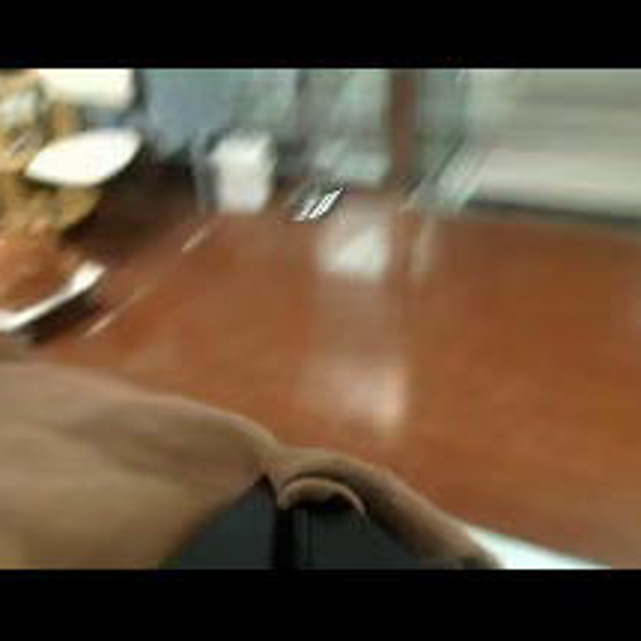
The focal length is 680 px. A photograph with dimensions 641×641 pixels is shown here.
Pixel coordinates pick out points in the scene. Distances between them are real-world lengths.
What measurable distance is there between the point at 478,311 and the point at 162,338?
54.7 centimetres

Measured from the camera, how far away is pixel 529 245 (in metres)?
1.348

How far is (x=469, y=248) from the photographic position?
135.5cm

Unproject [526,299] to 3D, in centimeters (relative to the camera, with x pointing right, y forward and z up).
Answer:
(35.5, 120.9, 3.5)

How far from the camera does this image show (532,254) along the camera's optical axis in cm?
132.1

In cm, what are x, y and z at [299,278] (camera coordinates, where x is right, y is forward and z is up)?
(-4.0, 130.4, 7.9)

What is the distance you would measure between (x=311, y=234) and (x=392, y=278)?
23.7 cm

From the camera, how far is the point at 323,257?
135.9 cm

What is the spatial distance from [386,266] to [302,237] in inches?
8.20

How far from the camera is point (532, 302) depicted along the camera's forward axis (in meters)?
1.202

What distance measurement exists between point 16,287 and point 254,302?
0.430 m

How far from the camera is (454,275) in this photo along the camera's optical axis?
1.285 m

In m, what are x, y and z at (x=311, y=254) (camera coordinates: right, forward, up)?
(-0.018, 1.370, 0.130)

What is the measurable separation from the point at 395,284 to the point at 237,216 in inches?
17.11

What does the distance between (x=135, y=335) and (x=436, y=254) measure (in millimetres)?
590

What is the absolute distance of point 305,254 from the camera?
1.371m

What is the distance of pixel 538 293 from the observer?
1.219 metres

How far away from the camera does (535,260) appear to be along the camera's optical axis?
1305 millimetres
